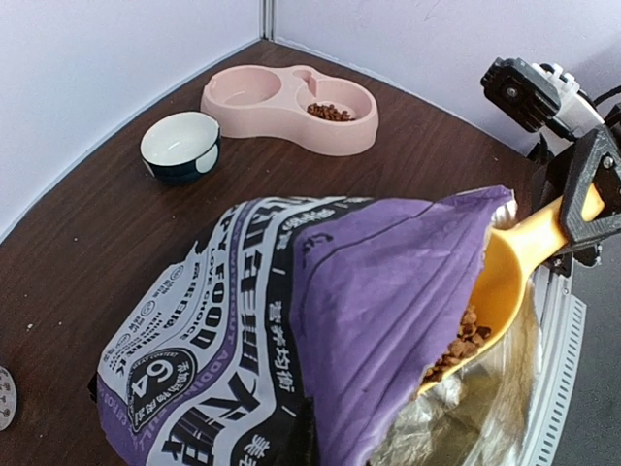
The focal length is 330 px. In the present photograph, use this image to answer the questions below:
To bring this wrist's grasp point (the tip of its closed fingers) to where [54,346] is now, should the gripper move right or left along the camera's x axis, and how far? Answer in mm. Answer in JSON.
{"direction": "left", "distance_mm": 324}

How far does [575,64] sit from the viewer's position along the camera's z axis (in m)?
0.415

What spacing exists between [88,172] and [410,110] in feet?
1.929

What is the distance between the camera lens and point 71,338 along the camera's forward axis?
0.305 m

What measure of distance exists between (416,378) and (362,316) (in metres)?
0.020

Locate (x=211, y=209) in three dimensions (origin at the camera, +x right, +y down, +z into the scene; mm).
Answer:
(-144, -45, 419)

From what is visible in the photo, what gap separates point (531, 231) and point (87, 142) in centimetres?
63.2

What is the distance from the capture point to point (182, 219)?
1.327 ft

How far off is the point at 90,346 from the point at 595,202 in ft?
1.573

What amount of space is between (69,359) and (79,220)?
0.202 meters

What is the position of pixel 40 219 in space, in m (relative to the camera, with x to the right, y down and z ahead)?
(-0.434, -0.036, 0.380)

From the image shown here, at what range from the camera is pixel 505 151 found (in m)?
0.555

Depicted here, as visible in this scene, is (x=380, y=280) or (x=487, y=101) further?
(x=487, y=101)

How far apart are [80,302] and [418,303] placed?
414 mm

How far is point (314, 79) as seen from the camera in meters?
0.515

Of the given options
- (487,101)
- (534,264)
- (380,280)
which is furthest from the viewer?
(487,101)

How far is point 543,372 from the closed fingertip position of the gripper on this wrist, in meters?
0.403

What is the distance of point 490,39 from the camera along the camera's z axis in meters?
0.485

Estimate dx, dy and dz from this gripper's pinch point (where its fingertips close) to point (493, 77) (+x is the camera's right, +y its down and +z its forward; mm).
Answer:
(114, -163, 83)

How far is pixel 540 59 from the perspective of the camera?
0.453 m

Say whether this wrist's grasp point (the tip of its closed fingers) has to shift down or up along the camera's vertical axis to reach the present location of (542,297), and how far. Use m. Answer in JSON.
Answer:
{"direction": "down", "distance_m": 0.027}

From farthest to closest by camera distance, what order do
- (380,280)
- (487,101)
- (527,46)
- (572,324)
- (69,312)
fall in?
(487,101), (527,46), (572,324), (69,312), (380,280)

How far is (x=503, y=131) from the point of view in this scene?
61.5cm

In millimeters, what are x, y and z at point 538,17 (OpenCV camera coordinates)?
(394, -404, 399)

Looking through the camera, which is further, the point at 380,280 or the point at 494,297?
the point at 494,297

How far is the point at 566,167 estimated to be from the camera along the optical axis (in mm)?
174

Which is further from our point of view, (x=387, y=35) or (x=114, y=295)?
(x=387, y=35)
